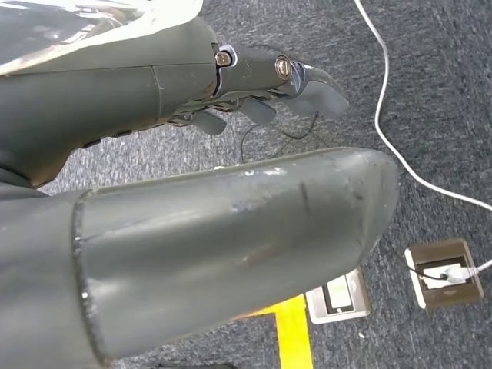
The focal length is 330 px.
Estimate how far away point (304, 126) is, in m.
0.774
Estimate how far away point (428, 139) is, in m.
0.718
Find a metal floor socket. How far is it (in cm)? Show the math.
Position in the image: (337, 301)
Edge pixels: (307, 305), (366, 291)
Span in pixels = √((366 − 307)² + (305 − 291)²) = 61 px
Actual span ≈ 12.1 cm
Depth = focal length × actual span / span in pixels = 330 × 12.1 / 61 = 65.5 cm
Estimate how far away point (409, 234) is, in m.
0.672
